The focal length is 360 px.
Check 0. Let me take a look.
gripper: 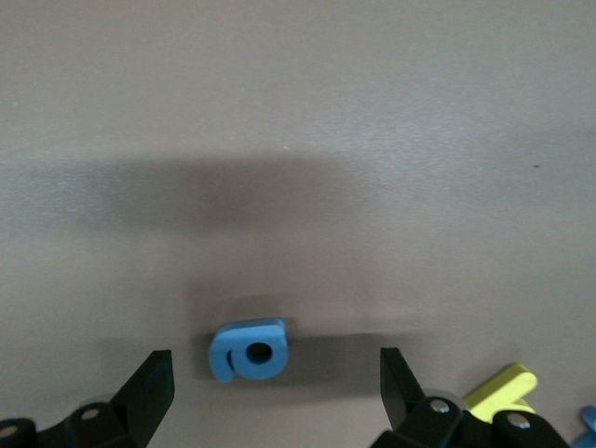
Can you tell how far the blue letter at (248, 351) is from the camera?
15.7 cm
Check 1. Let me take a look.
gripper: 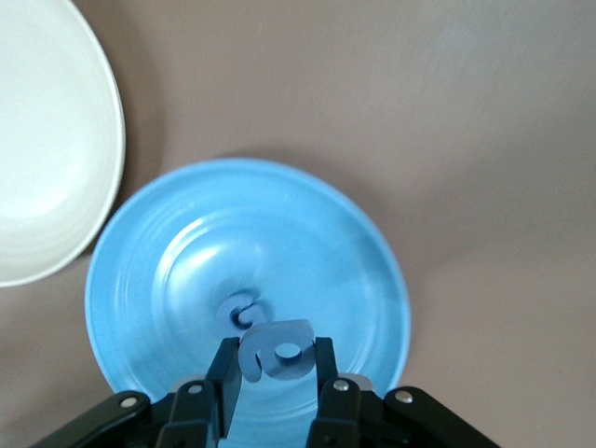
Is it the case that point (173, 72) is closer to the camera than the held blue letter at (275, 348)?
no
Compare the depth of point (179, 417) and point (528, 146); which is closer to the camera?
point (179, 417)
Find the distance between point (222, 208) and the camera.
22.4 cm
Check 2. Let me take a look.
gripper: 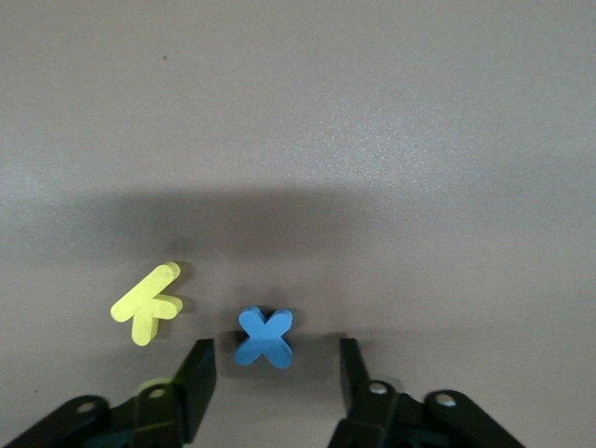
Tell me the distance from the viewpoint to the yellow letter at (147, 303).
15.1 cm
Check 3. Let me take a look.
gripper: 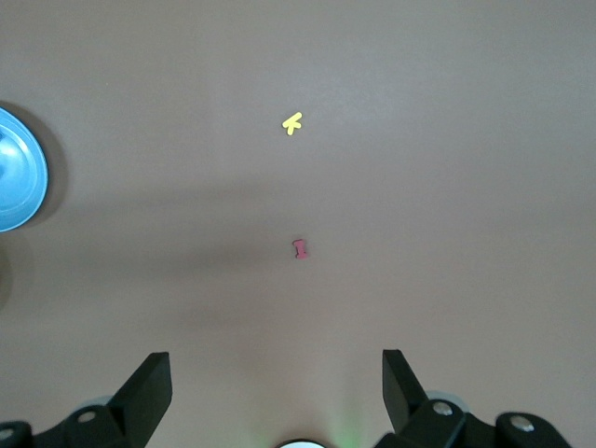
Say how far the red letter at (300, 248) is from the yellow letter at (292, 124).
20.3 cm
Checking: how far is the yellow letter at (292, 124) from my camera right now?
56.0 cm
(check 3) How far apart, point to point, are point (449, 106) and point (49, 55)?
60.7 cm
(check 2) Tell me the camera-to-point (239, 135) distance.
15.2 cm
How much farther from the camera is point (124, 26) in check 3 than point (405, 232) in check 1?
29.4 cm
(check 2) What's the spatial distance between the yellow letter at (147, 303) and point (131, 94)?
8.8 cm
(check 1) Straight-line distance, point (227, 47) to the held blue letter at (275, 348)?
17.1 cm
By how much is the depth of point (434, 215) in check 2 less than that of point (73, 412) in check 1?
12.5 cm
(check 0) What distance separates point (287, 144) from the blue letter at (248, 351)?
9.0 cm
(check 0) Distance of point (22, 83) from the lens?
14.3 cm
